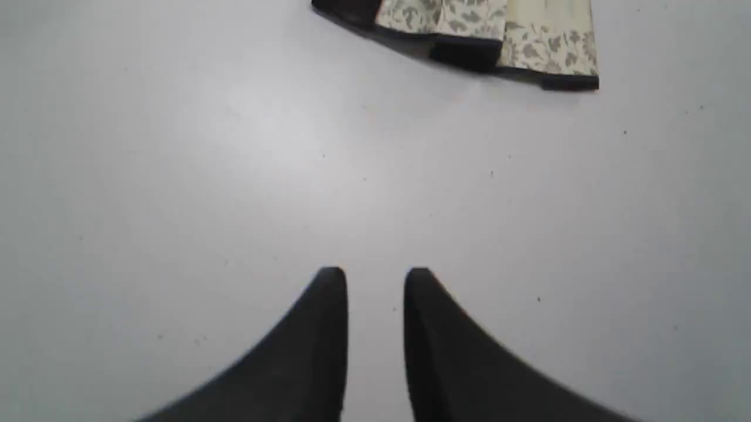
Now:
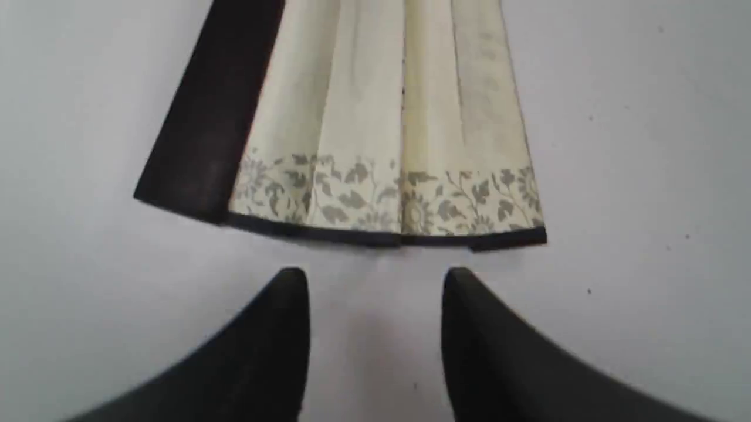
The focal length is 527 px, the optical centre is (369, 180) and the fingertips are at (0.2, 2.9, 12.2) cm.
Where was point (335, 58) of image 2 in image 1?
out of view
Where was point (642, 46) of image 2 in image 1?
out of view
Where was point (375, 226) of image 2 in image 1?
[487, 35]
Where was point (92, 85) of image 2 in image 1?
out of view
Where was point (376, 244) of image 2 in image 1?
[475, 64]
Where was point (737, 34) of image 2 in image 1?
out of view
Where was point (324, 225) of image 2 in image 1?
[449, 32]
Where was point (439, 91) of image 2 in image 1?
out of view
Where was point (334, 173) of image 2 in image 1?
out of view
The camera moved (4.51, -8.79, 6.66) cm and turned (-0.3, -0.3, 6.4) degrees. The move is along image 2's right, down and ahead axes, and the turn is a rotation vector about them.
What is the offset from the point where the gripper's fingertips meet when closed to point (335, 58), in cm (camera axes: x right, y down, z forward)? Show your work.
Same point in image 1: out of view, so can't triangulate
Depth by eye: about 20.6 cm
Right of the camera = (x - centre x) * depth / focal length = (335 - 369) * 20.6 / 527 = -1.3 cm
Down from the camera = (y - centre y) * depth / focal length = (58 - 180) * 20.6 / 527 = -4.8 cm
From the fingertips = (right, down, depth) - fingertips = (-1.3, -4.8, 20.6) - (0.2, 2.9, 12.2) = (-1.5, -7.7, 8.4) cm
Between the fingers? no
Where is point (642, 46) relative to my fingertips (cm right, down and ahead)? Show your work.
Same point in image 1: out of view, so can't triangulate
Depth by eye: about 23.6 cm
Right of the camera: about 12.1 cm
Down from the camera: about -5.9 cm
From the fingertips = (right, down, depth) - fingertips = (12.1, -5.9, 23.6) - (0.2, 2.9, 12.2) = (11.9, -8.8, 11.4) cm
Between the fingers? no
